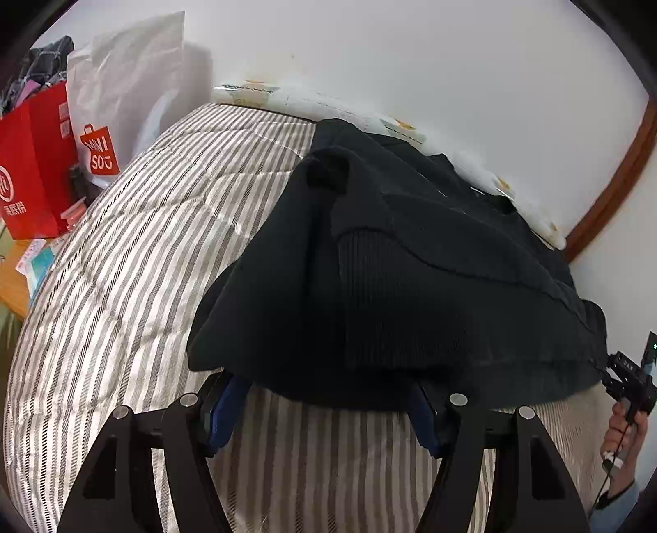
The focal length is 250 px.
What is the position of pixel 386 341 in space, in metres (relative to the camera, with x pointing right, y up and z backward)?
(0.024, -0.023, -0.094)

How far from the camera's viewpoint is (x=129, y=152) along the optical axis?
251mm

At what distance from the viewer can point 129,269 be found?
0.380ft

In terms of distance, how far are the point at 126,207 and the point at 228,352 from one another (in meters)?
0.148

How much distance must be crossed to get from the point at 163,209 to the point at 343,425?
178 mm

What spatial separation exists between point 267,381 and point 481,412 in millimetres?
78

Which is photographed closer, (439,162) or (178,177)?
(178,177)

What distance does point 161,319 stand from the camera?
10.8 centimetres

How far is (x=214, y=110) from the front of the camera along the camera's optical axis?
0.261m

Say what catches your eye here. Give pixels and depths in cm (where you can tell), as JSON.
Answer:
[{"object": "striped quilt", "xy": [136, 263], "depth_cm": 11.9}, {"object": "red shopping bag", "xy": [33, 160]}, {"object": "white bag", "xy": [123, 94]}, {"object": "black sweatshirt", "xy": [411, 263]}]

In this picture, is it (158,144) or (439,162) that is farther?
(439,162)

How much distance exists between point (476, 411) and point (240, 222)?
0.167 metres

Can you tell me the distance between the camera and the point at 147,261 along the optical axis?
12.3 centimetres

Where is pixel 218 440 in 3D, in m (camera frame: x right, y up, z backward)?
(-0.033, -0.049, -0.063)

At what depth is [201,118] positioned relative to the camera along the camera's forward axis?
238mm

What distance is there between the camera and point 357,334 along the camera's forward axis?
0.310 feet

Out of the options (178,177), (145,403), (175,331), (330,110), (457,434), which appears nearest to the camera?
(457,434)

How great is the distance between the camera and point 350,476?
9.3 cm
